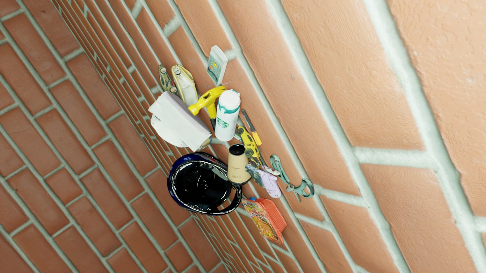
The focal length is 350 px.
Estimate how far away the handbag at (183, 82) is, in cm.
125.0
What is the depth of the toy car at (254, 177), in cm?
117.7
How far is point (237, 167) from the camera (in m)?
1.15
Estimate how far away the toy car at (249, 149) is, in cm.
104.6
